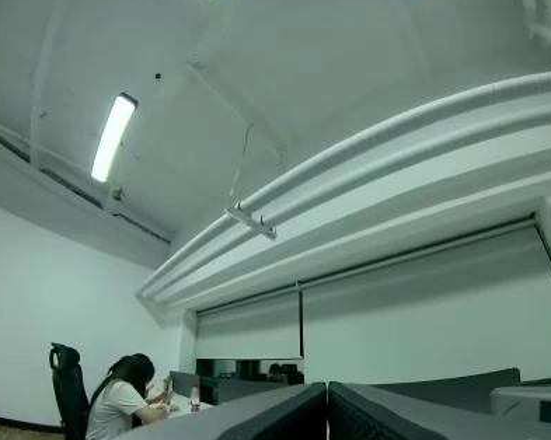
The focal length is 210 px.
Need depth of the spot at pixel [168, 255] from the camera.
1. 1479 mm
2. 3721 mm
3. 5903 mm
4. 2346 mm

2

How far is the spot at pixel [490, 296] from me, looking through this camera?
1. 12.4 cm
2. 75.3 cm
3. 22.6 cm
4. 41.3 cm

2

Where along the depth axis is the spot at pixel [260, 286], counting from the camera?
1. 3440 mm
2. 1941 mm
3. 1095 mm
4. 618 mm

2

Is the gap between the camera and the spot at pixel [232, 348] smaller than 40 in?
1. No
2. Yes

1

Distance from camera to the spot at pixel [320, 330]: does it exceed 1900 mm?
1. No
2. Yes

1

